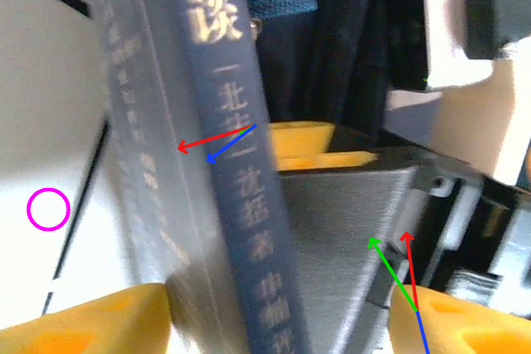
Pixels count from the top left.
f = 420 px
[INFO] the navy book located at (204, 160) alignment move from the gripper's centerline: Left: 0.4 inches / up: 1.8 inches.
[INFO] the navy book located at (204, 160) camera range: 2.2 inches.
